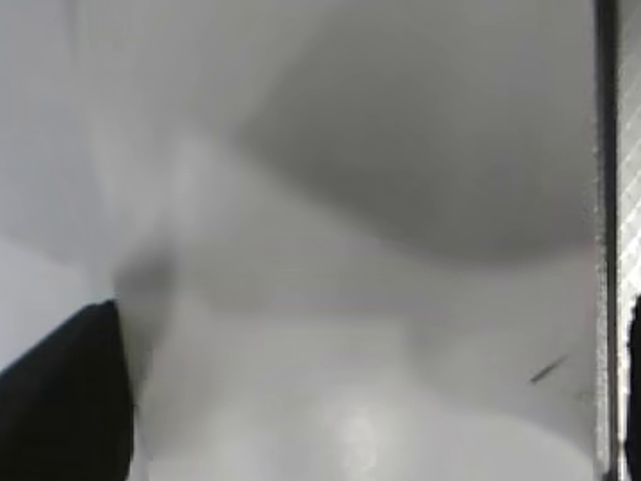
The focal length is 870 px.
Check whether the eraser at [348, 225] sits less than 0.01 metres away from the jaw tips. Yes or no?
No
